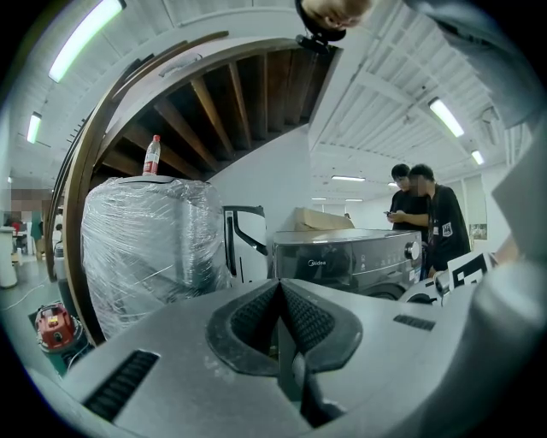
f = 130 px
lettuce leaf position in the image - not in view
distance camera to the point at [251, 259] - 3.6 feet
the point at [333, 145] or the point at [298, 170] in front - the point at [298, 170]
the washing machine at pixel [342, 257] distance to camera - 1.0 feet
